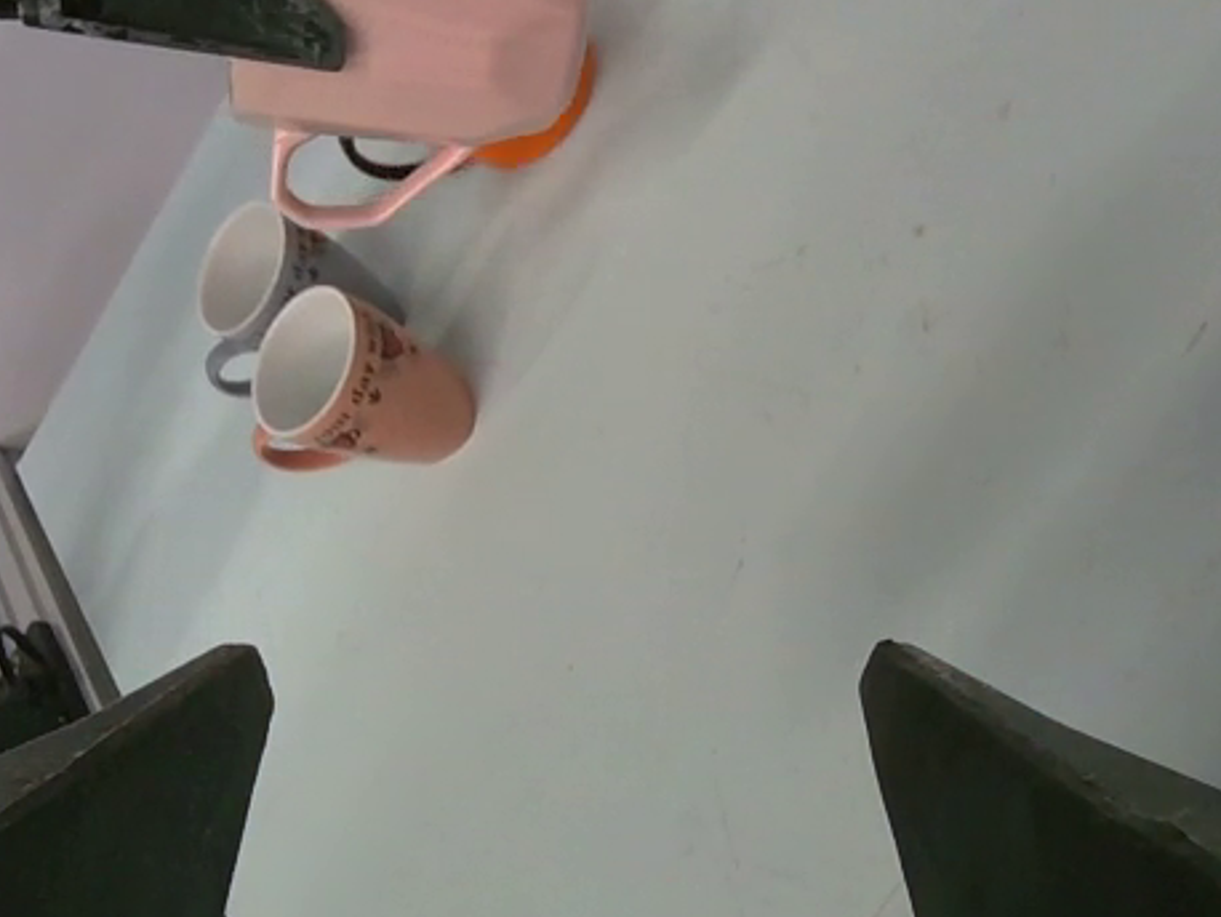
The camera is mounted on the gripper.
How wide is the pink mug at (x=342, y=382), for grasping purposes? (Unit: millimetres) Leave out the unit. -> 91
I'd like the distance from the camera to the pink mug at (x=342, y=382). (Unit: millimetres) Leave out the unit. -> 429
